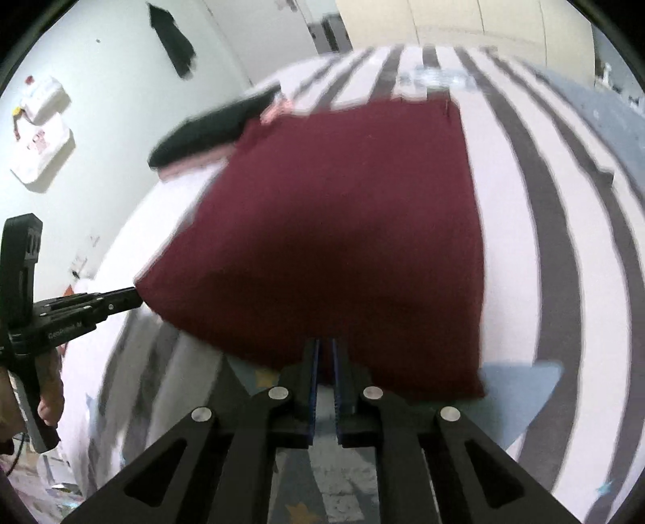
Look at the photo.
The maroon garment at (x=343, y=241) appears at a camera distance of 174 mm.
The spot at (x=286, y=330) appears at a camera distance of 155 mm.
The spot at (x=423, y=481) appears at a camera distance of 41 mm.
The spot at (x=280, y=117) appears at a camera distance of 339 mm.
